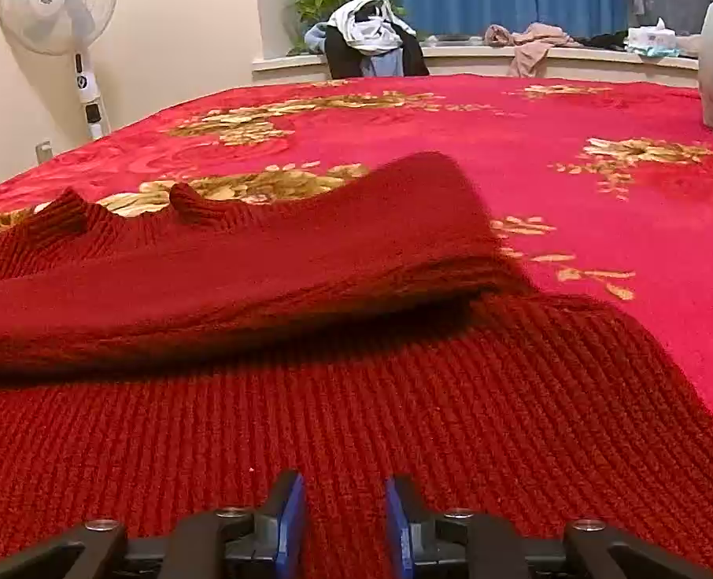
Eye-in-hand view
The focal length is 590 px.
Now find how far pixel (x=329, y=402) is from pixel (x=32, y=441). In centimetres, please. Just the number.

11.1

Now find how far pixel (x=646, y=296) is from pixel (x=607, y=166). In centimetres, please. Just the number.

31.9

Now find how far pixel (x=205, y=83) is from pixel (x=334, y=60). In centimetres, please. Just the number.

47.5

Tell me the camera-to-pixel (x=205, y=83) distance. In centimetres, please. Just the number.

195.5

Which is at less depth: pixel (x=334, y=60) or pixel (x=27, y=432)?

pixel (x=27, y=432)

